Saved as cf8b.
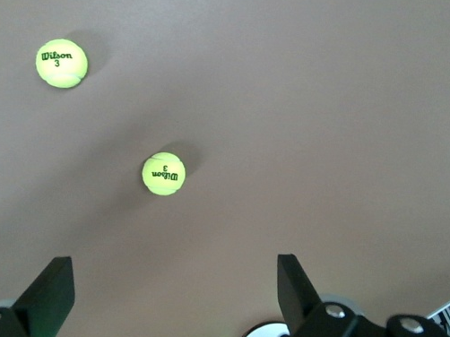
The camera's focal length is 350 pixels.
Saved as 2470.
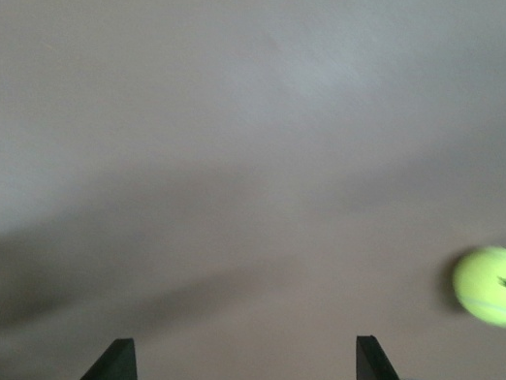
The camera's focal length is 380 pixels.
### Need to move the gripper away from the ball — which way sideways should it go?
Left.

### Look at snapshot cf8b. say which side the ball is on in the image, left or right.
Left.

